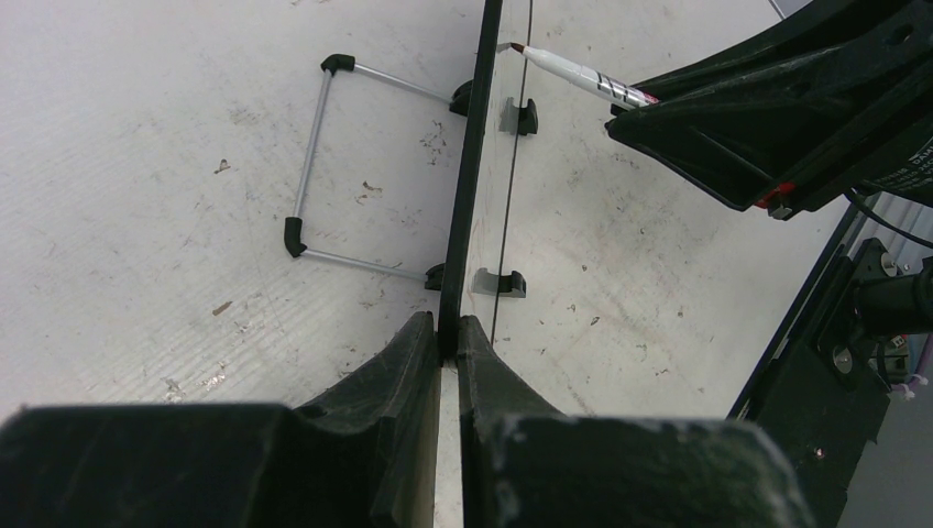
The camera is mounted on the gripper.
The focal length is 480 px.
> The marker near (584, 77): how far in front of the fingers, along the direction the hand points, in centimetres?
13.6 centimetres.
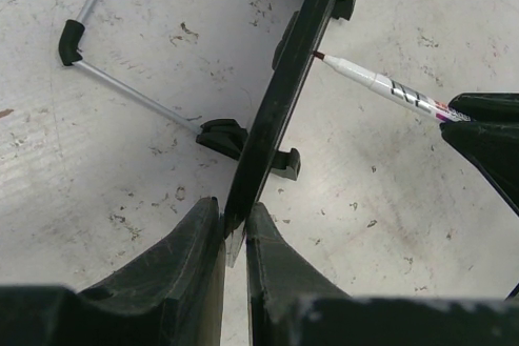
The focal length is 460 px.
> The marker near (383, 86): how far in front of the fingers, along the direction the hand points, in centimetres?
10.2 centimetres.
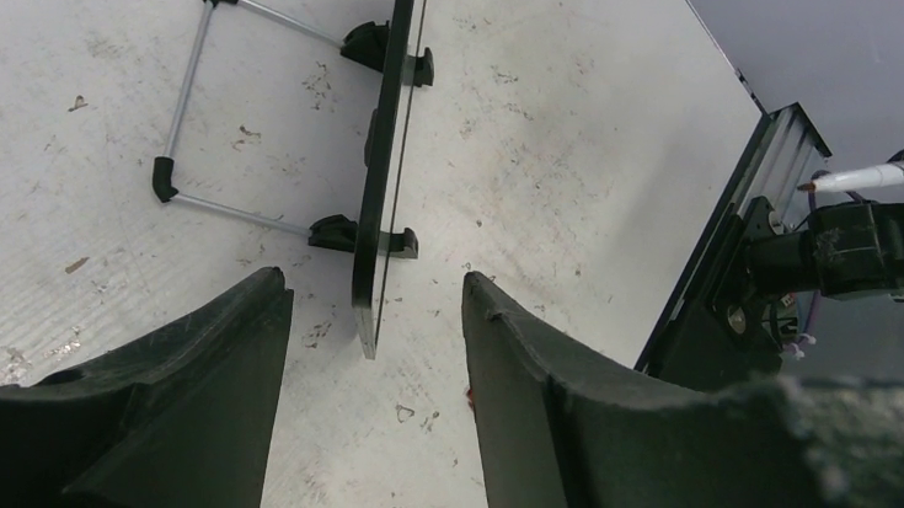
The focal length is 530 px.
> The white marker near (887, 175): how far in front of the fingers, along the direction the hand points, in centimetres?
7.6 centimetres.
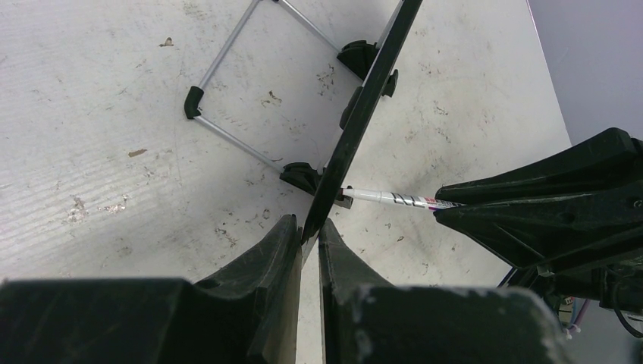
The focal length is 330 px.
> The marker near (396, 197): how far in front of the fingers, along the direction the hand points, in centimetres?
7.4 centimetres.
